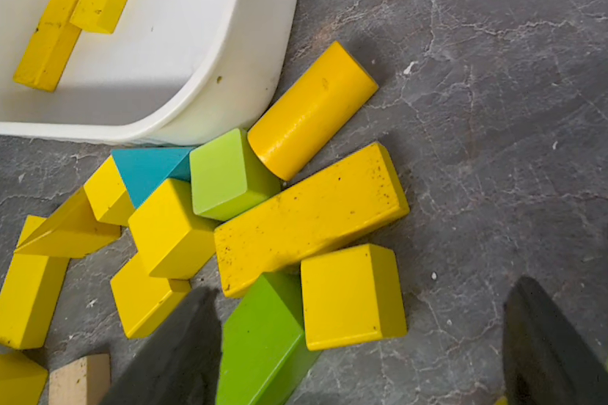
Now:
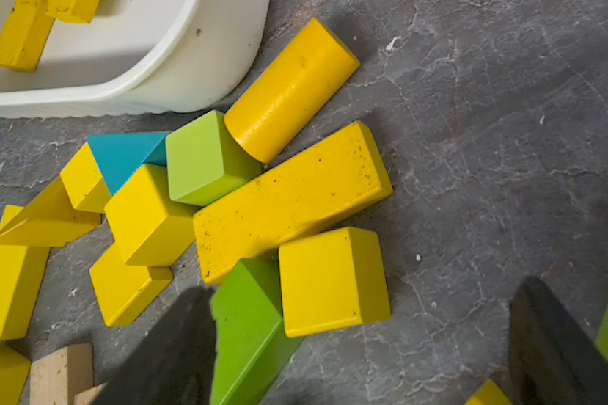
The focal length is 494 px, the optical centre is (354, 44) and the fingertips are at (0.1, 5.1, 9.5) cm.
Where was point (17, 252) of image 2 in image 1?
[39, 262]
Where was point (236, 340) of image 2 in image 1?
[258, 352]
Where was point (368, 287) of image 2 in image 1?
[387, 304]
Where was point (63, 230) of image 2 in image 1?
[84, 241]
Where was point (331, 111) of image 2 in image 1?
[349, 131]
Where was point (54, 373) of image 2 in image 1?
[73, 382]
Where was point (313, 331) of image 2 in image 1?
[333, 345]
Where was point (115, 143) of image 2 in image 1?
[139, 157]
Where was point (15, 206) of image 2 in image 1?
[37, 217]
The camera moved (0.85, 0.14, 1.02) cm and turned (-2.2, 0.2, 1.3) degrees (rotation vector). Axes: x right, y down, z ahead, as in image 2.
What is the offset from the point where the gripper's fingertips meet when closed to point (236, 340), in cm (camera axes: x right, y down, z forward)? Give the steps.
Match in image 1: (258, 352)
Lens distortion: small
Corrected for the turn = (258, 352) rotated by (2.2, -0.2, -1.3) degrees = (265, 328)
Disparity in x = 265 - 236 = 29 px
Pixels from centre = 265 - 354 = -89 px
Depth = (focal length · move right - pixels from centre · move ahead) / disparity = (494 · 0.85 - (-89) · 1.02) / 29 = (419.9 - (-90.78)) / 29 = 510.68 / 29 = 17.6 cm
Right of the camera ≈ -4.2 cm
Down from the camera ≈ 9.9 cm
From the fingertips = (right, down, depth) - fingertips = (-4.2, 9.9, 17.6) - (0.1, 5.1, 9.5) = (-4.3, 4.8, 8.1) cm
If I closed now, would that point be between the fingertips? no
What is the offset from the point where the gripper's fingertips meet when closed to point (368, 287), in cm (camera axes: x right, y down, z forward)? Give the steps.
Match in image 1: (387, 304)
Lens distortion: small
Corrected for the turn = (387, 304) rotated by (2.2, -0.2, -1.3) degrees = (390, 279)
Disparity in x = 390 - 368 = 22 px
Pixels from centre = 390 - 354 = 36 px
Depth = (focal length · move right - pixels from centre · move ahead) / disparity = (494 · 0.85 - 36 · 1.02) / 22 = (419.9 - 36.72) / 22 = 383.18 / 22 = 17.4 cm
Right of the camera ≈ 0.5 cm
Down from the camera ≈ 8.0 cm
From the fingertips = (right, down, depth) - fingertips = (0.5, 8.0, 17.4) - (0.1, 5.1, 9.5) = (0.4, 2.9, 7.9) cm
If I closed now, would that point be between the fingertips? no
